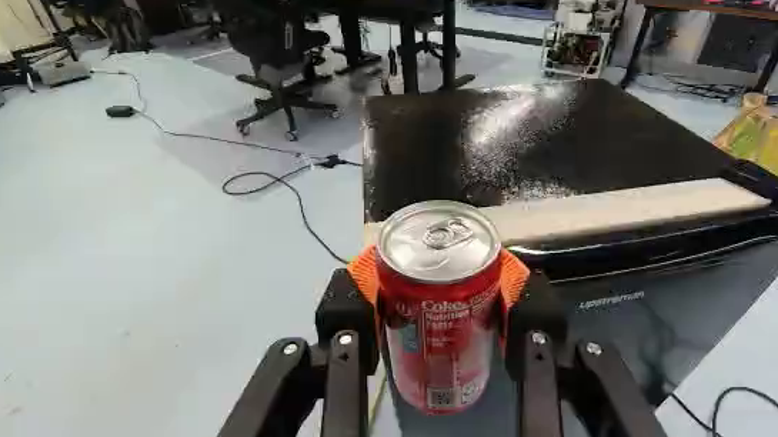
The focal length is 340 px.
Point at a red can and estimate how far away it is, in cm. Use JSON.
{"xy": [438, 337], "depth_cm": 15.3}
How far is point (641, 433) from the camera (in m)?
0.09
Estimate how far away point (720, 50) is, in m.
2.77
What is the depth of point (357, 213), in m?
1.55
